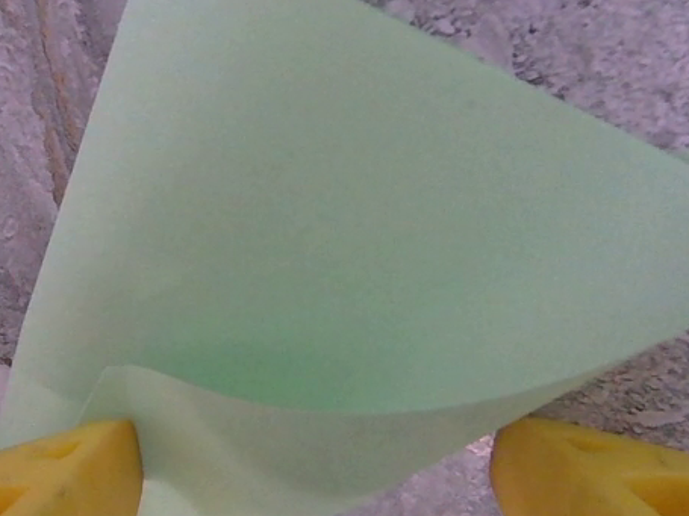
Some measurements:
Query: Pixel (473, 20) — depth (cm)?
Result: Roughly 7.5 cm.
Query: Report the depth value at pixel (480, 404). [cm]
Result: It's roughly 9.1 cm from the lens.
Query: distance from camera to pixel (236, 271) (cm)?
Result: Pixel (236, 271) sits about 9.0 cm away.
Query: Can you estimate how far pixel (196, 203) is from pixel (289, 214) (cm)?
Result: I get 1.5 cm.
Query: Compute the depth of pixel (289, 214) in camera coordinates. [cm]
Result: The depth is 8.6 cm.
